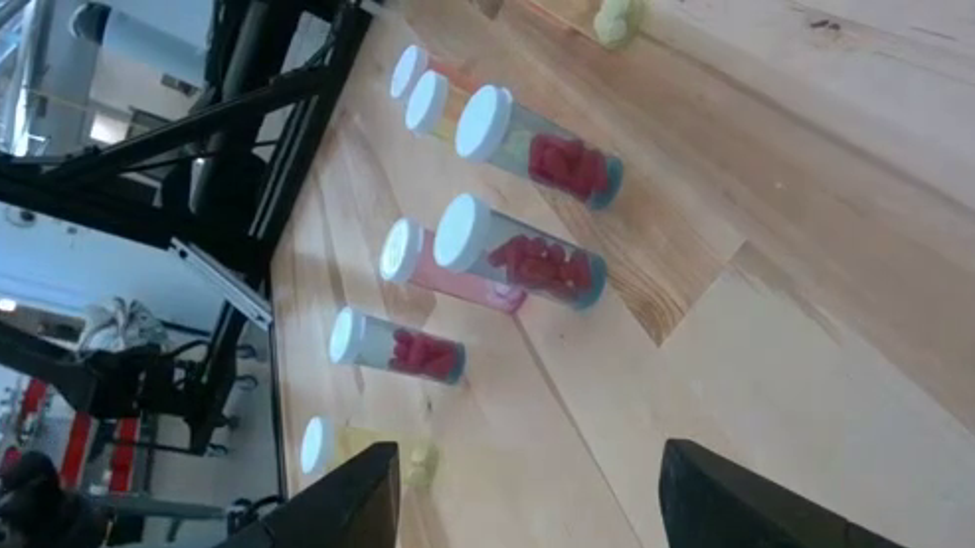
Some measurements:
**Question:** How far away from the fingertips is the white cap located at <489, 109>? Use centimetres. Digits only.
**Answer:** 15.5

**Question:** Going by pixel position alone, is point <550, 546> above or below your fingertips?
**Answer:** below

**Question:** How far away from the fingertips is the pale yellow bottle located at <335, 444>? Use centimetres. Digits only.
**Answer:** 19.8

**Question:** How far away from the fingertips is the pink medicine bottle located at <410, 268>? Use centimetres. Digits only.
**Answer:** 16.2

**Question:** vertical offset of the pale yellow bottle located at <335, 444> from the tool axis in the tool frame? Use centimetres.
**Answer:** down by 8.3

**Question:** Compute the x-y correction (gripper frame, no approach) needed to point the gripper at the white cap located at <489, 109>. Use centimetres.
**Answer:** left by 0.3 / up by 6.0

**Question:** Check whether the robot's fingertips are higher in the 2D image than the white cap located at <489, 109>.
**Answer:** no

